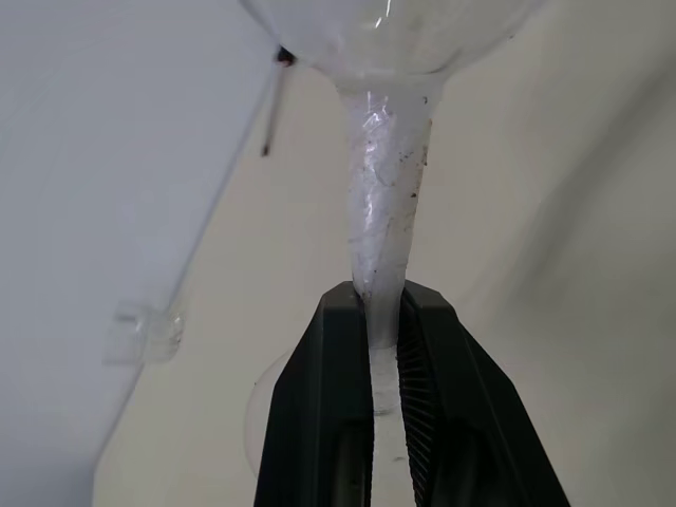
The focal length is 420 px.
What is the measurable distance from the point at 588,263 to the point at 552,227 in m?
0.021

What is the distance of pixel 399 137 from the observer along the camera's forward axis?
75 mm

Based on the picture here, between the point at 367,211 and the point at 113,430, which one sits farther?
the point at 113,430

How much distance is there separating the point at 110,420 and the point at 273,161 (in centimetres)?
54.3

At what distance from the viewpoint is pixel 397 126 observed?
7.5 cm

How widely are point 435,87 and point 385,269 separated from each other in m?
0.035

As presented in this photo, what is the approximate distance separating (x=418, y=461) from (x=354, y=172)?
51 millimetres

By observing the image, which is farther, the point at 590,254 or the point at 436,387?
the point at 590,254

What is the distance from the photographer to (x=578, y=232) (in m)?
0.155

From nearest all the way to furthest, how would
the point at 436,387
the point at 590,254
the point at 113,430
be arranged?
the point at 436,387 → the point at 590,254 → the point at 113,430

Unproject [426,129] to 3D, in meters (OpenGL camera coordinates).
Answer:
(0.017, 0.023, -0.076)

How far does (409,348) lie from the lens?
80 millimetres

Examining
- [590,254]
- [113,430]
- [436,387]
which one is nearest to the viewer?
[436,387]

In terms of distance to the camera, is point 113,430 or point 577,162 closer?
point 577,162

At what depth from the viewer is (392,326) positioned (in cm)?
8.7

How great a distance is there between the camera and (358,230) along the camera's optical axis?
81 millimetres

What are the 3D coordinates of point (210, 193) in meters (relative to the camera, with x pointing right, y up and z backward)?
(-0.160, 0.079, -0.543)

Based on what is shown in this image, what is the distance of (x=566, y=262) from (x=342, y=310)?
0.116 m

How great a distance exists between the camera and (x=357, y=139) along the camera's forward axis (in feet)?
0.246

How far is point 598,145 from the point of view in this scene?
157 mm

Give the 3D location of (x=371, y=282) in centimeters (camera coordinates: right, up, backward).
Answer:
(0.7, -0.6, -8.2)

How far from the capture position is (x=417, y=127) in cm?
7.5
